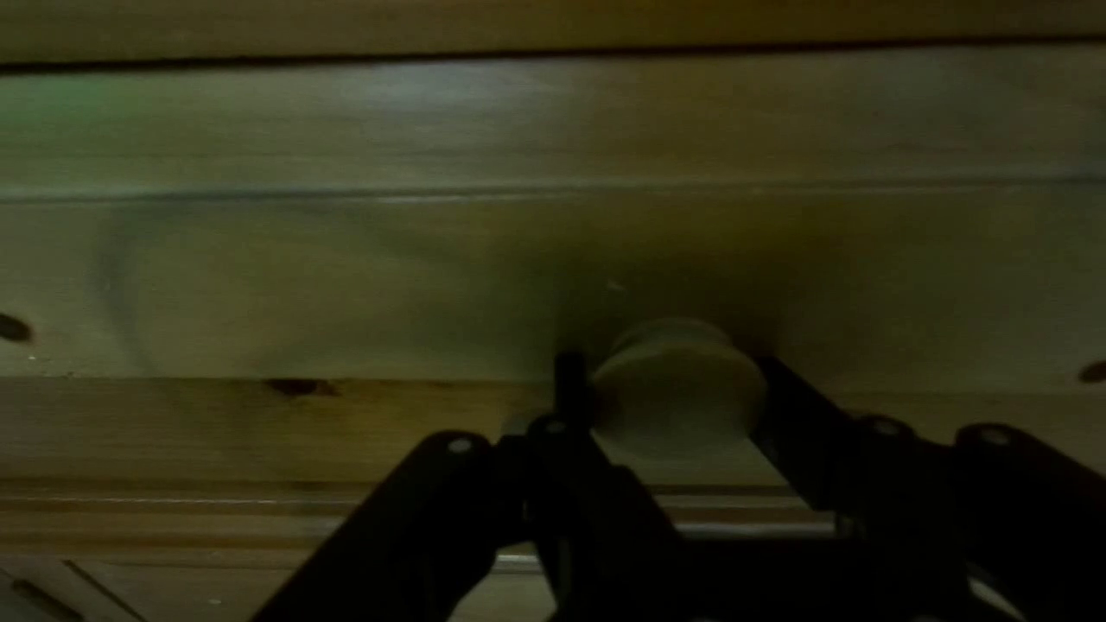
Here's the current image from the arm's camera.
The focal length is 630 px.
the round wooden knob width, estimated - 39 mm
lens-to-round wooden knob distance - 146 mm
